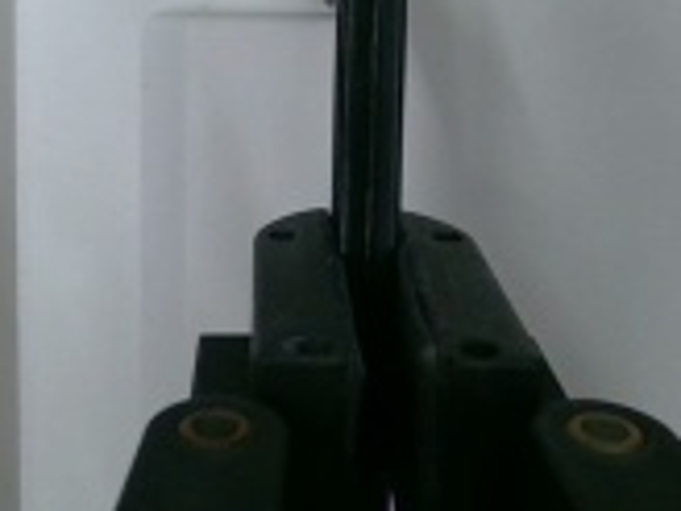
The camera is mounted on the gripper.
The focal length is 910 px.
Camera-to-spot at pixel (350, 168) range?
Answer:
8.8 cm
Estimate the camera's range to the spot at pixel (558, 147).
Answer:
13.0 cm
Does the spot at pixel (662, 313) or the spot at pixel (371, 68) sit farther from the camera?
Answer:
the spot at pixel (662, 313)
Determine whether the spot at pixel (305, 413) is positioned at a distance of less than 3 cm from the camera.
Answer:
no
Camera distance of the spot at pixel (633, 14)?
Answer:
12.6 cm
How far into the scene is the spot at pixel (674, 184), counting from the camera?
Answer:
13.3 cm
The spot at pixel (662, 313) from the spot at pixel (633, 14), distance?
Answer:
4.4 cm
